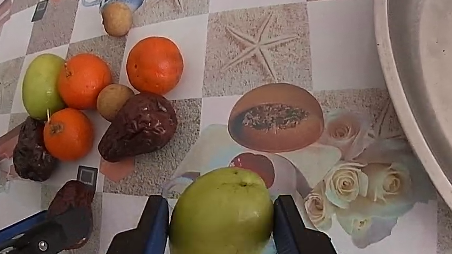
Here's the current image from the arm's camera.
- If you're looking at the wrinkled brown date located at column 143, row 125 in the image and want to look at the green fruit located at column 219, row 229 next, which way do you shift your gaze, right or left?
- right
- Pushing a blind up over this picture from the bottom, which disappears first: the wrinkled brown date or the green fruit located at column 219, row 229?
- the green fruit
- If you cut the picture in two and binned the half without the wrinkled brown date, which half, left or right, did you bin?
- right
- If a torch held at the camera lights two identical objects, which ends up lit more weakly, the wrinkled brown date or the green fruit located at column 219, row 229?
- the wrinkled brown date
